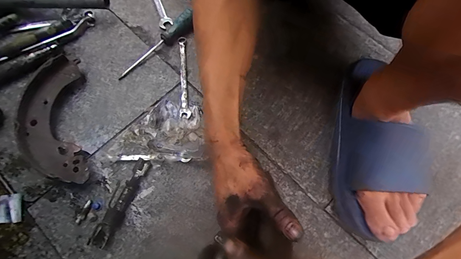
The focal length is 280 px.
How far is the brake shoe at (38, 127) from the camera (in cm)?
42.8
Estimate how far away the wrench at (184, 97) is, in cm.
48.5
